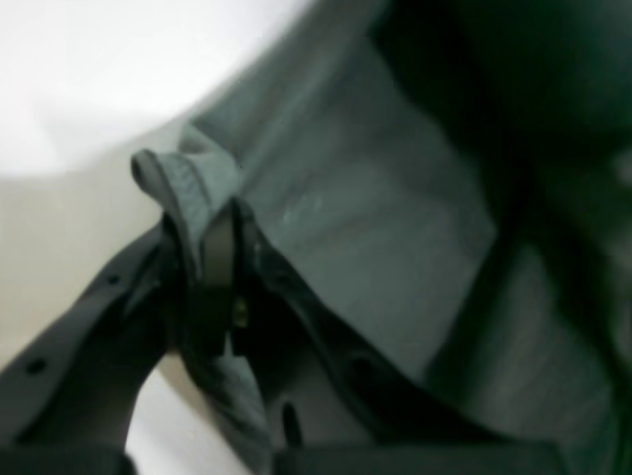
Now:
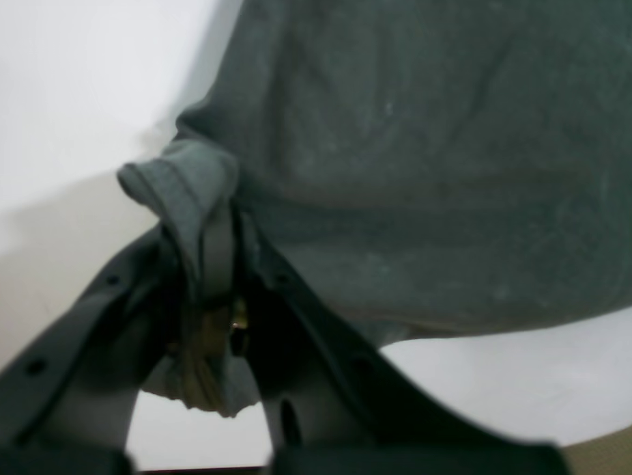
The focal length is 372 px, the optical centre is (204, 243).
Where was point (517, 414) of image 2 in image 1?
out of view
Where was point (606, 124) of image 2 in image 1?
out of view
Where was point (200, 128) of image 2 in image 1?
moved
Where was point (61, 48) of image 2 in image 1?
out of view
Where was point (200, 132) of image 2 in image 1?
moved
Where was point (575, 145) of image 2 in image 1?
out of view
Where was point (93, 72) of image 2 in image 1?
out of view
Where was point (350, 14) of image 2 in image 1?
out of view
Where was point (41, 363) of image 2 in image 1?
on the gripper
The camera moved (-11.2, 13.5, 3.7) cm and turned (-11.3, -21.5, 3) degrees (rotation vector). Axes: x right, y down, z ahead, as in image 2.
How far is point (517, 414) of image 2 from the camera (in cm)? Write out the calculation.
Match in image 1: out of view, so can't triangulate
Depth ≈ 15.1 cm
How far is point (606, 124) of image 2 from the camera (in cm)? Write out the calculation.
Match in image 1: out of view, so can't triangulate
Depth ≈ 11.7 cm
